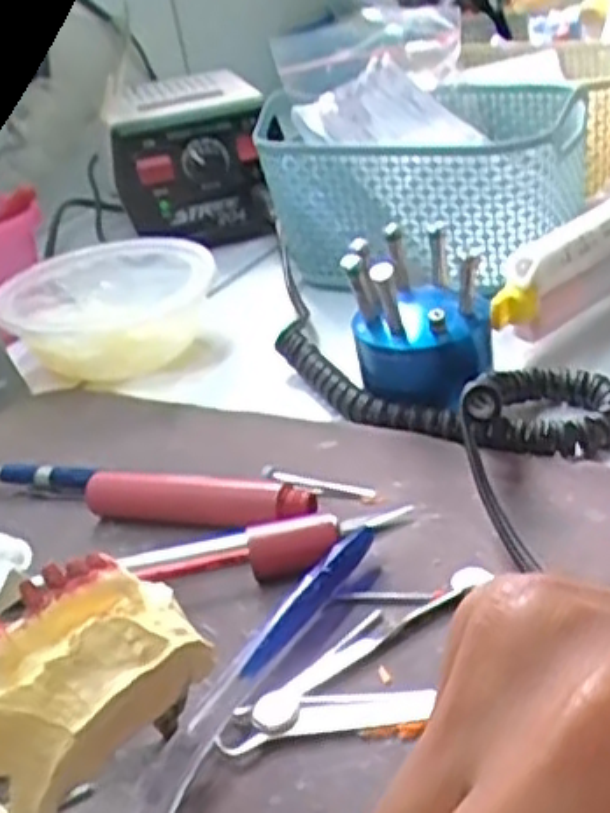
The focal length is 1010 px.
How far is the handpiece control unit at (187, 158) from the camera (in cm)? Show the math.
Edge pixels: (207, 71), (209, 247)
Actual size ≈ 11.2 cm
Apparent size = √((209 - 207)² + (247 - 71)²) = 176 px
Depth = focal length × actual size / apparent size = 1010 × 11.2 / 176 = 64.3 cm
